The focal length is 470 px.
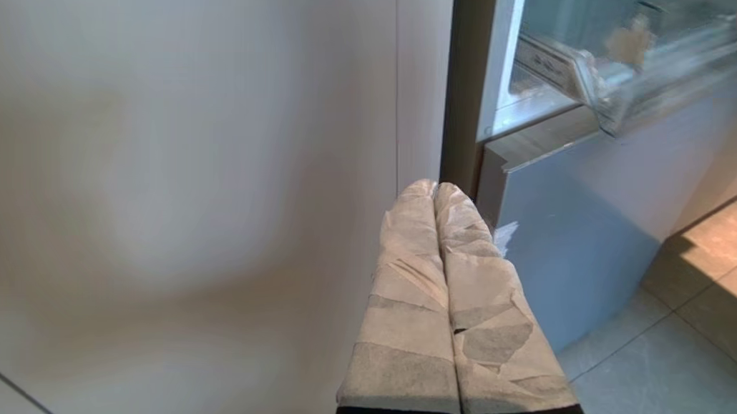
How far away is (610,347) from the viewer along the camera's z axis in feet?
4.019

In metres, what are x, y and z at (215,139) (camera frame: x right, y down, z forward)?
(-0.135, -0.060, 0.424)

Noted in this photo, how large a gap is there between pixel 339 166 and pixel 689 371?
3.914ft

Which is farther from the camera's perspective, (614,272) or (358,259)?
(614,272)

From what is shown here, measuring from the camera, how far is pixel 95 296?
1.495 ft

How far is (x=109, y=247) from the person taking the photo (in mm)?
434

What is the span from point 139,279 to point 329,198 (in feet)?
0.697

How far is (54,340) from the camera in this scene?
0.460m

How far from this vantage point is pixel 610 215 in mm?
796

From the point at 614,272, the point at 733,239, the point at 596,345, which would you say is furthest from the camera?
the point at 733,239

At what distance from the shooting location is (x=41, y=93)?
33.6 centimetres

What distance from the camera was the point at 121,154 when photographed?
38.9 centimetres

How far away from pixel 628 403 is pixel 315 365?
858 millimetres

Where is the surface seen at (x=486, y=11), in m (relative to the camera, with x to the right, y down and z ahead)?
(0.123, -0.204, 0.485)

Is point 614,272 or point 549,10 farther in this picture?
point 614,272

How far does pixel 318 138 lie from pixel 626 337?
1170mm

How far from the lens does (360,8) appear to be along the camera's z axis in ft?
1.381

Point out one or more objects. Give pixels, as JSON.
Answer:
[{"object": "drawer", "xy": [620, 96]}]
